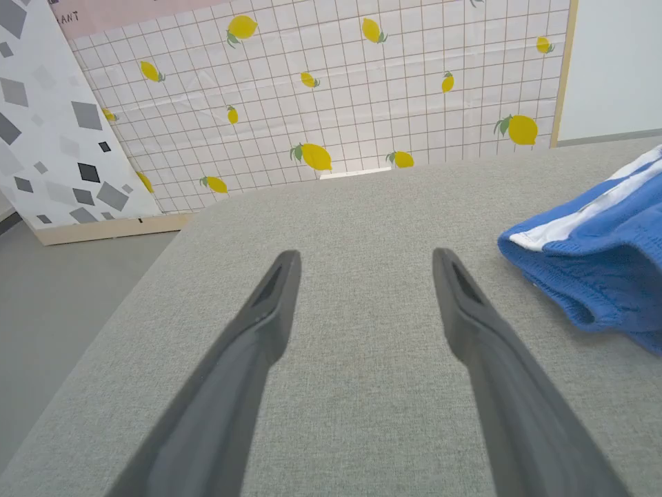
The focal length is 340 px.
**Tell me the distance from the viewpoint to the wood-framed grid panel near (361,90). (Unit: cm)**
86.5 centimetres, roughly.

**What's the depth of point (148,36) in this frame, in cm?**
Maybe 83.8 centimetres.

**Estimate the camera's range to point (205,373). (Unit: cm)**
Estimated at 6.7 centimetres.

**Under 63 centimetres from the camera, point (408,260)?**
Yes.

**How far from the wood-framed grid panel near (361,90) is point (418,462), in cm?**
It comes to 86.3 centimetres.

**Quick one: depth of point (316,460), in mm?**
The camera is 205 millimetres from point (316,460).

